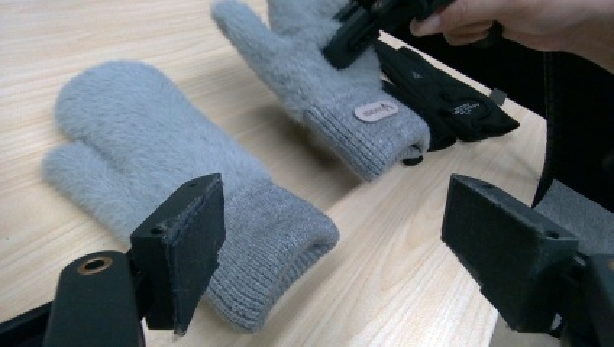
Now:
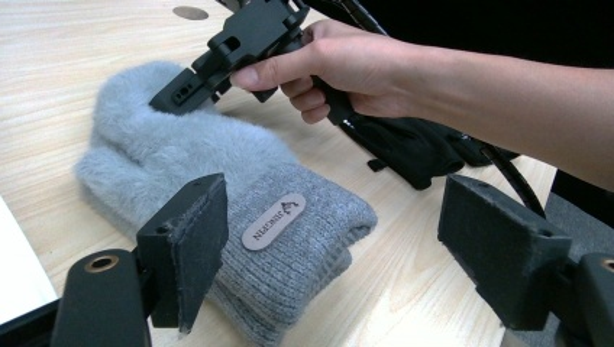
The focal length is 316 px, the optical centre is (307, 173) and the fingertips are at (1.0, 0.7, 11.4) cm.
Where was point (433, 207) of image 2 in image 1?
[425, 182]
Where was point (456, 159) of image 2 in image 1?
[448, 134]
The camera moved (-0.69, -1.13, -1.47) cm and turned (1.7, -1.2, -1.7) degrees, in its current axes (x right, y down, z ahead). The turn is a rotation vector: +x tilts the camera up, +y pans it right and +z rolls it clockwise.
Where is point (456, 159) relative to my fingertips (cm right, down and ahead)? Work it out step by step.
Same point in image 1: (448, 134)
Lens distortion: small
Corrected for the turn = (448, 134) rotated by (-1.7, 1.2, 1.7) degrees = (457, 147)
Disparity in y = 147 − 159 = -12 px
Pixels from centre = 147 − 173 = -26 px
Depth = (focal length × move down − pixels from centre × move ahead) ÷ disparity = (316 × (-1.13) − (-26) × (-1.47)) ÷ (-12) = (-357.08 − 38.22) ÷ (-12) = -395.3 ÷ (-12) = 32.9 cm
Right of the camera ≈ 15.7 cm
Down from the camera ≈ -1.4 cm
Offset = (right, down, depth) − fingertips = (15.7, -1.4, 32.9) − (1.0, 0.7, 11.4) = (14.7, -2.1, 21.5) cm
Is that point where the fingertips would close? no
